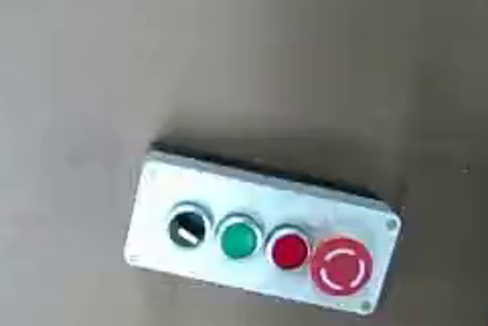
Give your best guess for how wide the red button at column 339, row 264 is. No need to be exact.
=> 4 centimetres
